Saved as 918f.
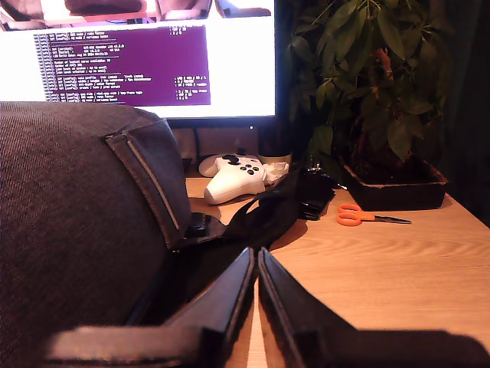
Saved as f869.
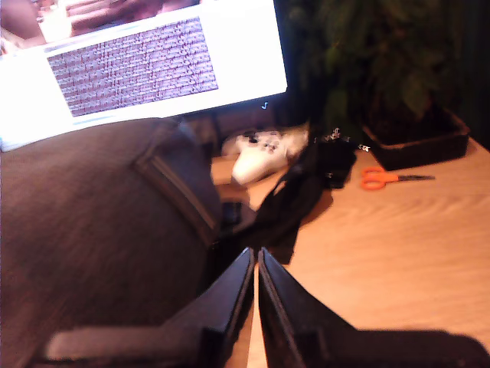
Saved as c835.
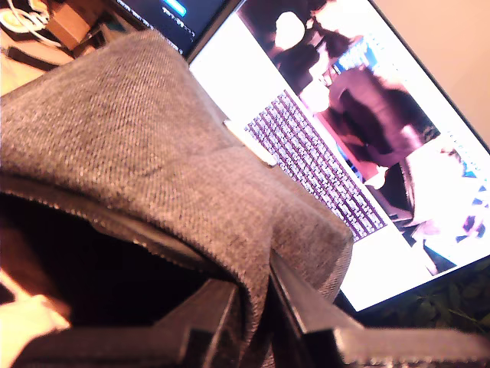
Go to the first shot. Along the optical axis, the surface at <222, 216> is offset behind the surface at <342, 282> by 0.141 m.
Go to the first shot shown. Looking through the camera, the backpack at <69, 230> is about 0.223 m away.
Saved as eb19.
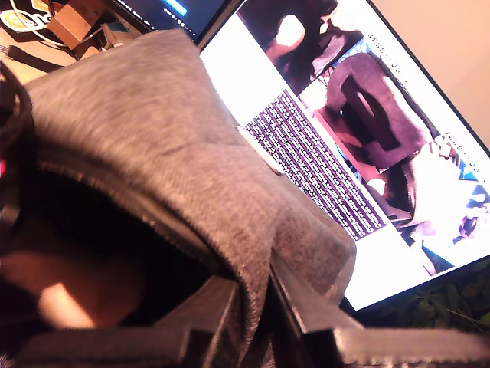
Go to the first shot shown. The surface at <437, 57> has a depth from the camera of 0.478 m.
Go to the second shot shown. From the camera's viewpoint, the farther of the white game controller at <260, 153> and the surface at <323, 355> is the white game controller at <260, 153>.
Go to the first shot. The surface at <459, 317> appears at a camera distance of 0.327 m.
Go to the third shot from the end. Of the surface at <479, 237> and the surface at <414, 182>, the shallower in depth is the surface at <479, 237>.
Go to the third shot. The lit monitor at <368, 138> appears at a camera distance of 0.536 m.
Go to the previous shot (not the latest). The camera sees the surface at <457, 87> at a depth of 0.487 m.
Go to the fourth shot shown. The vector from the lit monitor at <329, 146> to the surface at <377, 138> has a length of 0.075 m.
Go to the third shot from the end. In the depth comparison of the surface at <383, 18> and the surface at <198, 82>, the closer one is the surface at <383, 18>.
